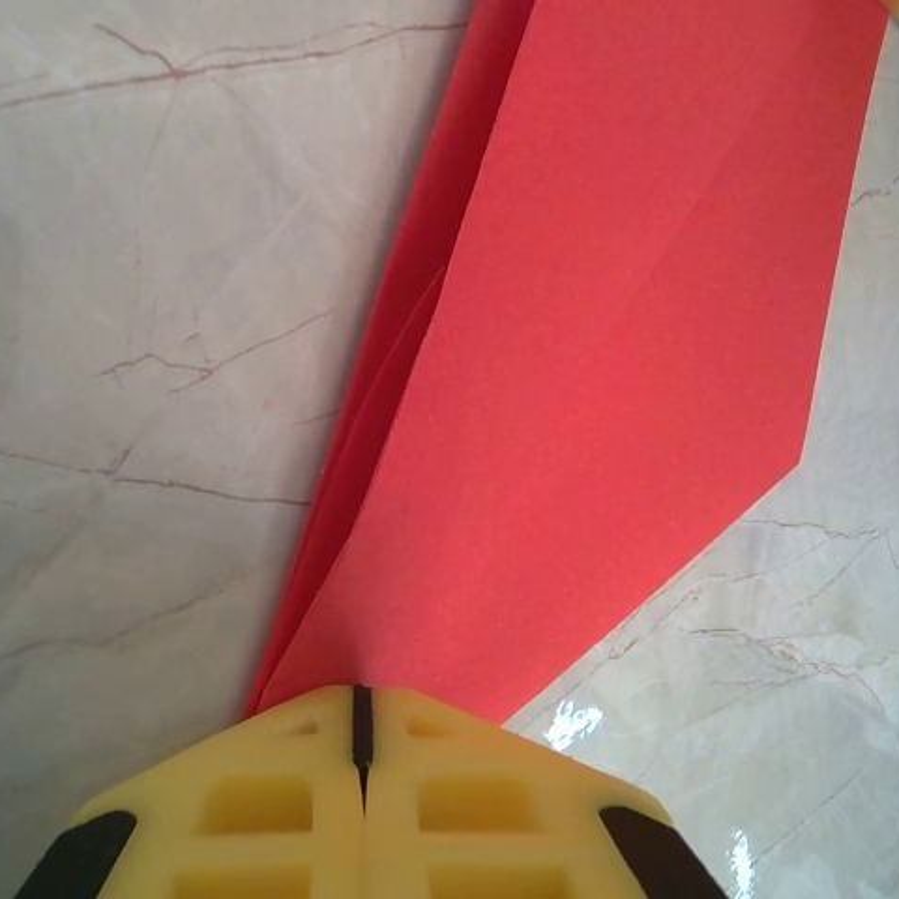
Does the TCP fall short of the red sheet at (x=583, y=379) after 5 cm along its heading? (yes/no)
no

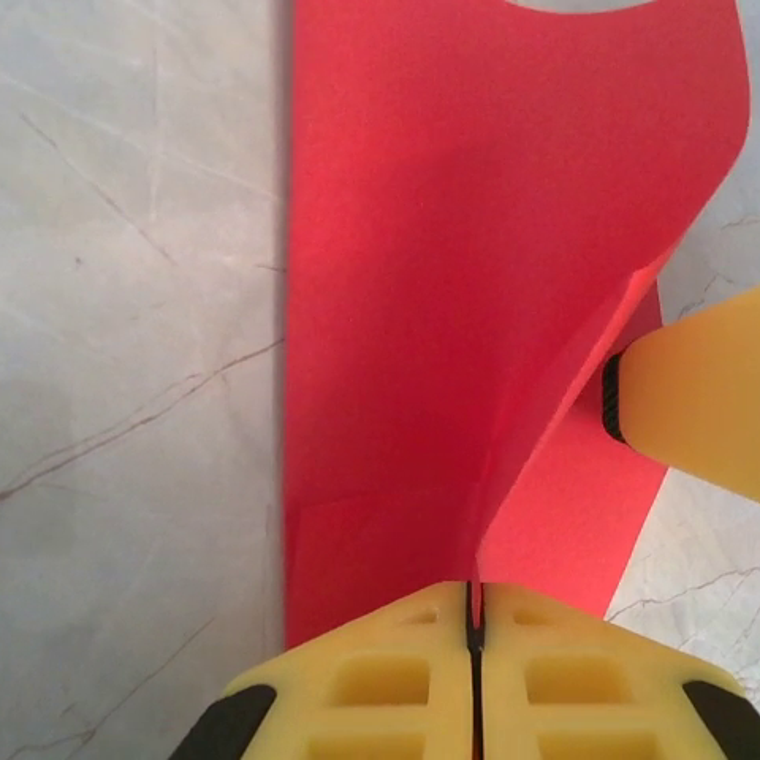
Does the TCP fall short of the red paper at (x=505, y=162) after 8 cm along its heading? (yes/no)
no

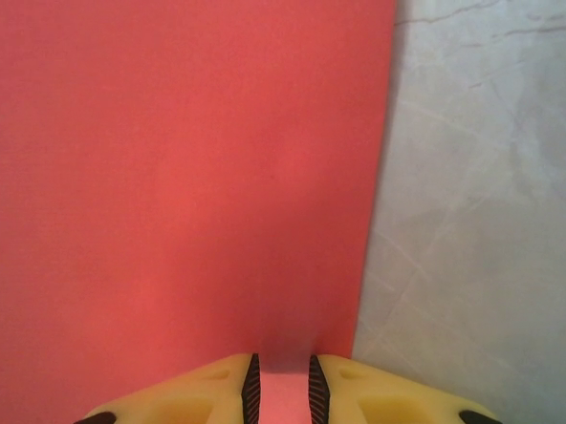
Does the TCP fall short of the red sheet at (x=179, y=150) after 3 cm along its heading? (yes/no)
no

